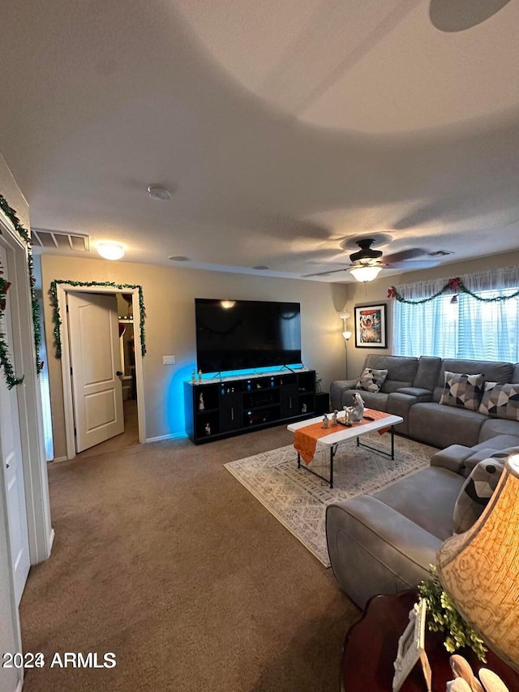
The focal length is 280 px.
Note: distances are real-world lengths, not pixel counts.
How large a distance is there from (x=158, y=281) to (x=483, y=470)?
3.90 m

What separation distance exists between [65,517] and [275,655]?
2.01 metres

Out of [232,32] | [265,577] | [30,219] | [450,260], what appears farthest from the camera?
[450,260]

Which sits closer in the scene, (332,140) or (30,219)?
(332,140)

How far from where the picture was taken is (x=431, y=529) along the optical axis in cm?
154

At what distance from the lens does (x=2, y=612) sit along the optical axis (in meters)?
1.12

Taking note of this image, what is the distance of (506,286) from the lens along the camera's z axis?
3629 mm

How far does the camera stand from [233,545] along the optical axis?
6.52ft

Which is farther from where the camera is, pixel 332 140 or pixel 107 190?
pixel 107 190

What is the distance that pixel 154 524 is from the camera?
88.1 inches

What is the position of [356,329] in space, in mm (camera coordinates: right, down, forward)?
(1973, -330, 5660)

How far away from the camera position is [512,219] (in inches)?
97.3

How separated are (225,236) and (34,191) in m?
1.47

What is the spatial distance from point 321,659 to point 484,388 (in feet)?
11.3

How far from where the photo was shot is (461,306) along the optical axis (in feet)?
13.6

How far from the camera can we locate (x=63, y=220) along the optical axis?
2.25 metres

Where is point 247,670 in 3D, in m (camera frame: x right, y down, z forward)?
(-0.05, 1.46, 1.25)

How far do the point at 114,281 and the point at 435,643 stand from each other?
13.4 ft

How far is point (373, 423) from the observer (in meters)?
3.09

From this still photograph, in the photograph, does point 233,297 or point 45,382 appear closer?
point 233,297

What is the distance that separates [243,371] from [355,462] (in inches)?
83.1

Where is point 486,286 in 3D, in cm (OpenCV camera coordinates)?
(311, -81, 380)

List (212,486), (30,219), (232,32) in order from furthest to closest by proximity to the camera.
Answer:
(212,486), (30,219), (232,32)
